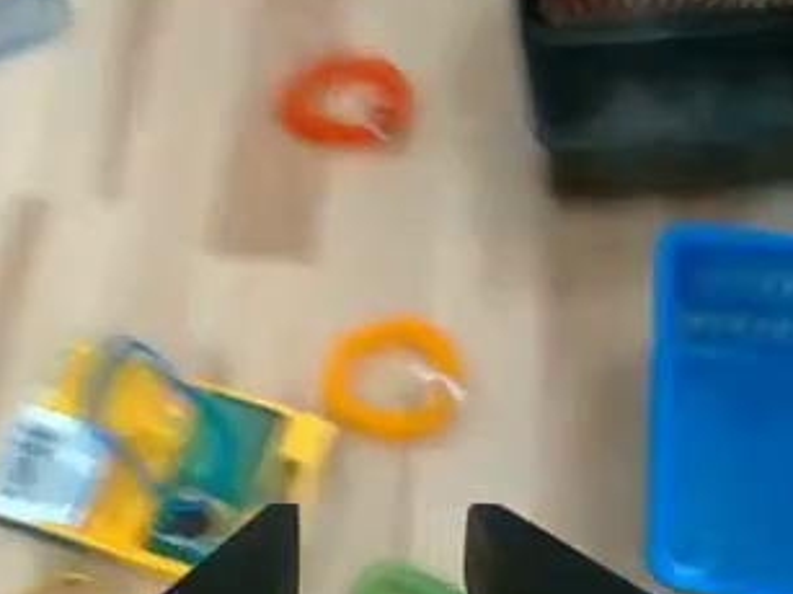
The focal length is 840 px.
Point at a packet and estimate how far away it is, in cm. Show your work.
Position in the image: (143, 466)
Endpoints: (115, 555), (187, 384)
Span in pixels = √((187 − 115)² + (555 − 384)²) = 186 px
True span ≈ 6.6 cm
Distance from the camera = focal length × true span ÷ span in pixels = 840 × 6.6 ÷ 186 = 29.8 cm
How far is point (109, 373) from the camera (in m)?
0.312
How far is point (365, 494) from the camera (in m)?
0.298
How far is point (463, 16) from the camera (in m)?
0.368
